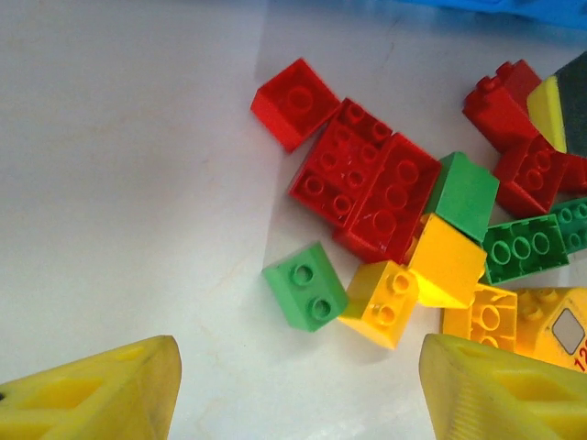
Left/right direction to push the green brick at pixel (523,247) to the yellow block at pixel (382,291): left.
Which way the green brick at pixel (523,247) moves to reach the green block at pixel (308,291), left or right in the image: left.
